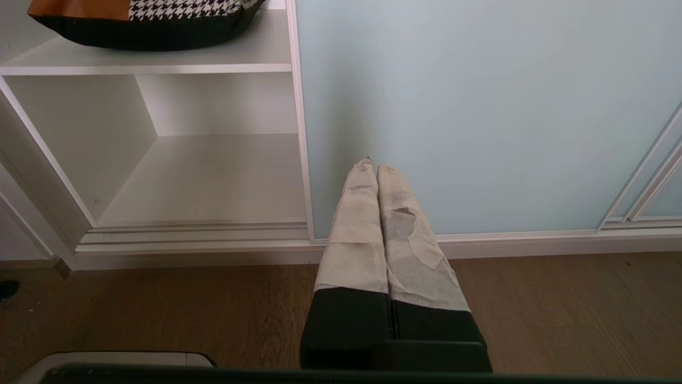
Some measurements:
Prompt: What is the true 3D distance from the spot at (372,89) to the spot at (500,289)? Answer in metres. Digits only.
Response: 0.587

Prompt: What is the true 3D distance from the spot at (310,168) to the spot at (590,119)? Answer in metres. Digits only.
Response: 0.578

Prompt: What is the true 3D distance from the spot at (230,140) to the spot at (588,330)? Answer in metres. Digits only.
Response: 1.184

Prompt: what depth is the spot at (310,168) at
Answer in metres. Digits only.
Response: 0.747

